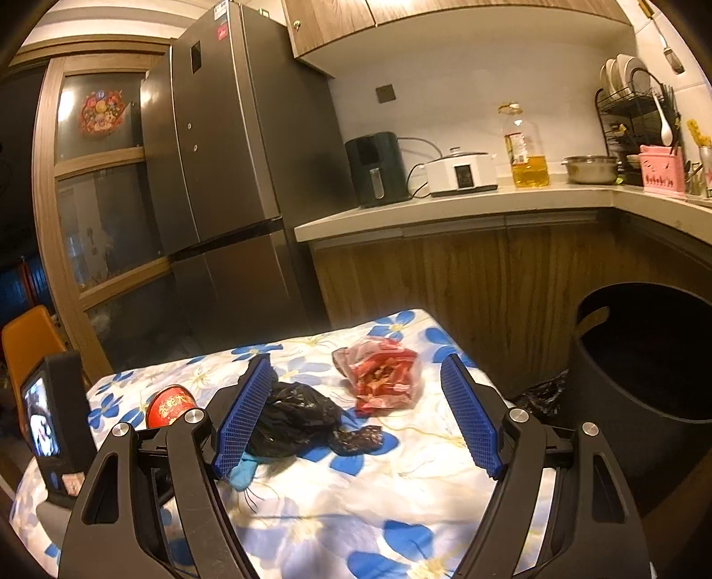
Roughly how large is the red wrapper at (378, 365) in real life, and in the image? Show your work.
Actual size: about 8.1 cm
Edge pixels: (367, 337), (397, 409)
Size in the image = sqrt((397 - 367)^2 + (409 - 337)^2) = 78 px
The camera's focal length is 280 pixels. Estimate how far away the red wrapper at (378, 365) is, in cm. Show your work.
Depth = focal length * actual size / size in the image = 280 * 8.1 / 78 = 29.1 cm
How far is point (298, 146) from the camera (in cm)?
91.4
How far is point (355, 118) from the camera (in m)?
1.188
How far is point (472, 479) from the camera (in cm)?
16.0
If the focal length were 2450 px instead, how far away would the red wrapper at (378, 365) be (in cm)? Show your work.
Depth = focal length * actual size / size in the image = 2450 * 8.1 / 78 = 254.4 cm
